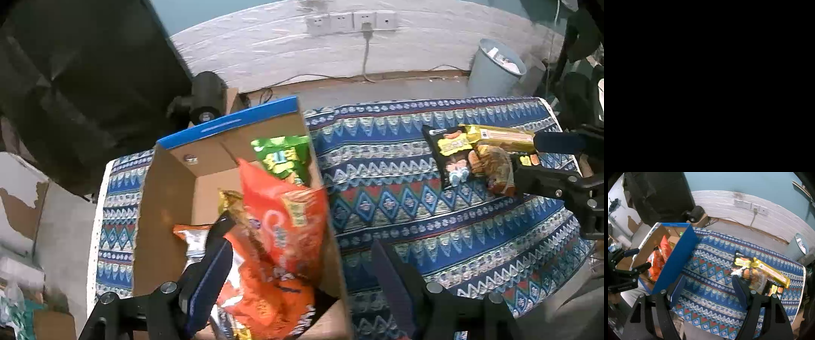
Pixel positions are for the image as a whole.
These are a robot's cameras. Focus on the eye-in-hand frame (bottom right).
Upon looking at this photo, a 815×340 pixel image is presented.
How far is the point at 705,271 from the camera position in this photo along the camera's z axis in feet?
1.015

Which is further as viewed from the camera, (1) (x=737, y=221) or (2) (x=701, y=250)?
(1) (x=737, y=221)

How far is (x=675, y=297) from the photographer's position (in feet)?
0.242

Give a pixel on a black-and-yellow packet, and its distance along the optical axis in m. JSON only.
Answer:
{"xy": [742, 261], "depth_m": 0.283}

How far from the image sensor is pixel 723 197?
641mm

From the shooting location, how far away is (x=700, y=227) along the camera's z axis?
0.907 meters

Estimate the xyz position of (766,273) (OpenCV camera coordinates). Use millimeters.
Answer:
(216, 68, 255)

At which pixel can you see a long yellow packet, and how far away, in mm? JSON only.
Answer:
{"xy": [775, 273], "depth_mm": 239}

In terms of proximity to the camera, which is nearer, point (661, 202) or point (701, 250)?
point (701, 250)

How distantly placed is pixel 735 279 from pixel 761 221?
0.849 metres

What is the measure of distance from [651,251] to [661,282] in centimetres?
24.3

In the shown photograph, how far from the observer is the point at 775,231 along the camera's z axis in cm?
65.8

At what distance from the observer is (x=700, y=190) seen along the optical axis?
0.651m

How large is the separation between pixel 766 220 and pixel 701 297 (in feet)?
2.857

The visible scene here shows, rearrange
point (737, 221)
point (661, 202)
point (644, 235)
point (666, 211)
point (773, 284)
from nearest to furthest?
1. point (773, 284)
2. point (661, 202)
3. point (666, 211)
4. point (737, 221)
5. point (644, 235)

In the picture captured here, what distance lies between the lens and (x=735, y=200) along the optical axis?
0.615 m

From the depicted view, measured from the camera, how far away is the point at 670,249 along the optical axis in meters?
0.252

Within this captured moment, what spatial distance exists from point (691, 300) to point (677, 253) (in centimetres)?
18.3

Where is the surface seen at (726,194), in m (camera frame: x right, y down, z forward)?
(0.157, -0.590, 0.600)
